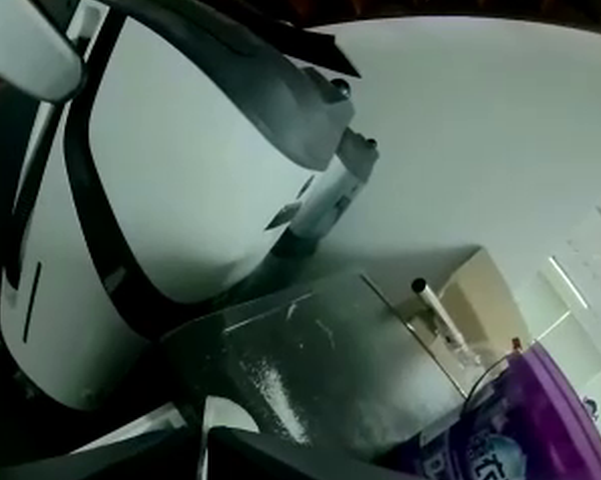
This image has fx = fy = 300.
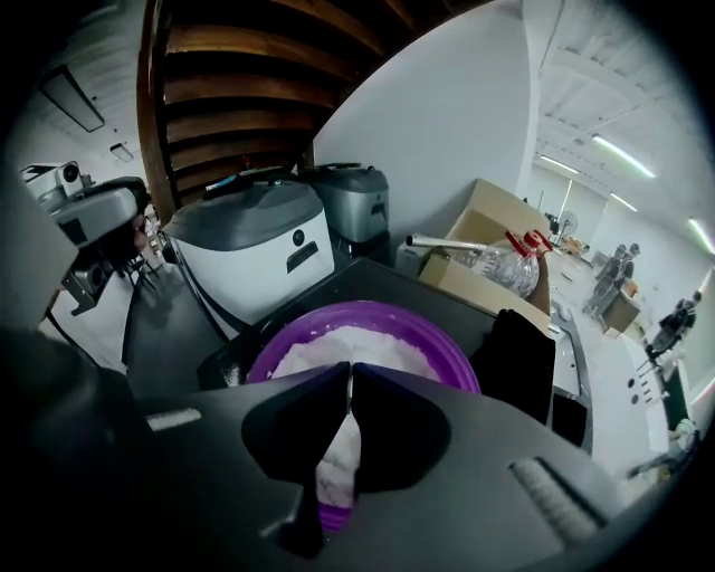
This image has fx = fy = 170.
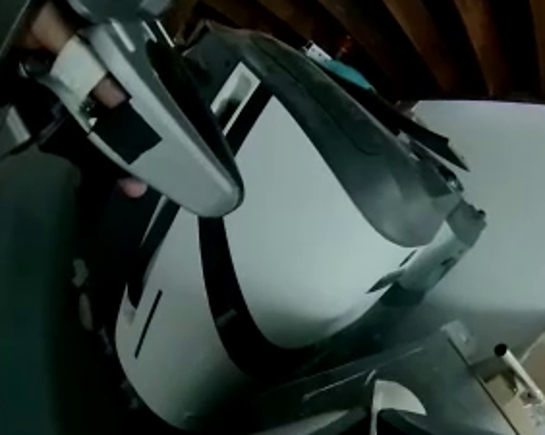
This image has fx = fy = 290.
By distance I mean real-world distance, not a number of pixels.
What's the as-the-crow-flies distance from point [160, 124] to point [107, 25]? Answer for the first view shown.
16 cm

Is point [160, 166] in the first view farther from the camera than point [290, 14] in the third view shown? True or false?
false

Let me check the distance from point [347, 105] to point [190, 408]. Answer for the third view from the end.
49 cm

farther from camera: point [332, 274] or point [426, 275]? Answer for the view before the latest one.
point [426, 275]

